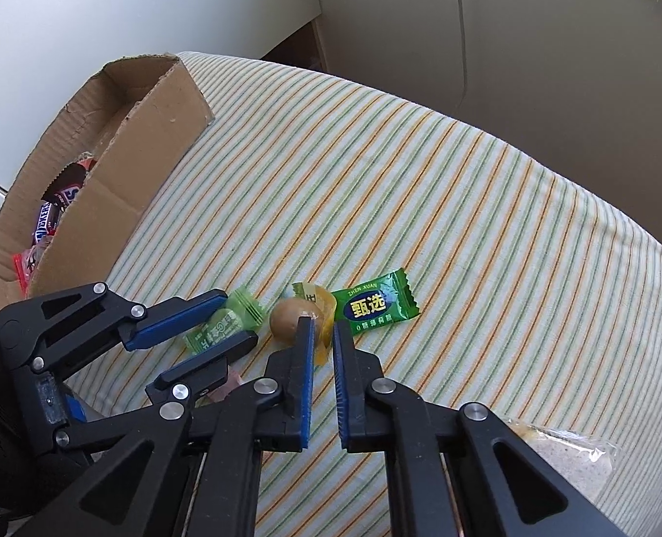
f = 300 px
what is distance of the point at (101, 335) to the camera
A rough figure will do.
11 centimeters
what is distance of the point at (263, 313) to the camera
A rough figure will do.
15 centimeters
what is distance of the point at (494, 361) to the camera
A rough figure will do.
12 centimeters
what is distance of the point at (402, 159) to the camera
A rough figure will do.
16 centimeters
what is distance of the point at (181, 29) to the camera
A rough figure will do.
27 centimeters
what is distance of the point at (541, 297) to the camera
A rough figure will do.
13 centimeters
